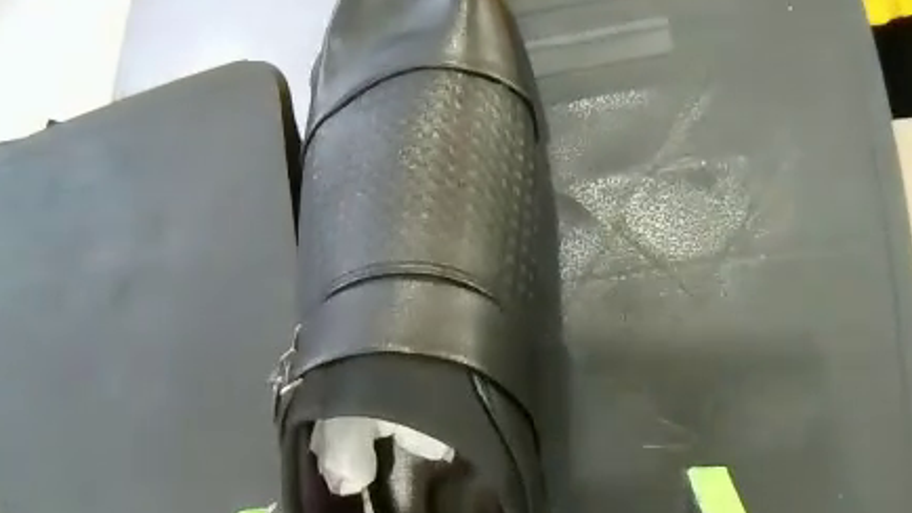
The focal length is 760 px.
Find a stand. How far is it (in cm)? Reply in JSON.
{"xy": [719, 240], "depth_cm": 25.3}
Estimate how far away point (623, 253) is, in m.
0.262
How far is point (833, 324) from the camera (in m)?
0.244
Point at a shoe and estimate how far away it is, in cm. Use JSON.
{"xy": [427, 217], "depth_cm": 20.8}
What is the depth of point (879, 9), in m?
0.409
